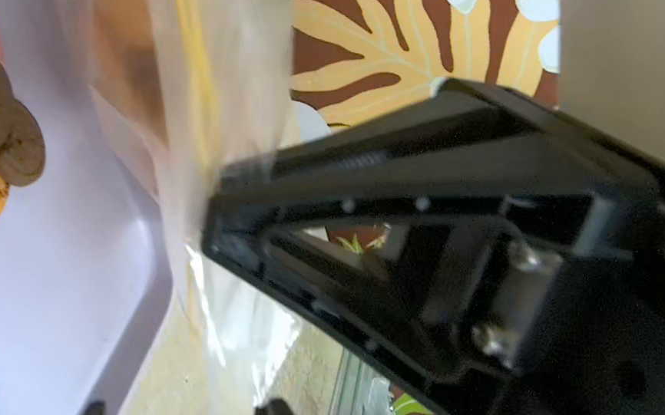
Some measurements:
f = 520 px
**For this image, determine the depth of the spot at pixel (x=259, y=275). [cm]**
Around 12.9 cm.

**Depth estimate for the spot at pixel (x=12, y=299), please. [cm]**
Around 16.1 cm.

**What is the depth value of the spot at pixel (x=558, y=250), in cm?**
Around 12.3 cm.

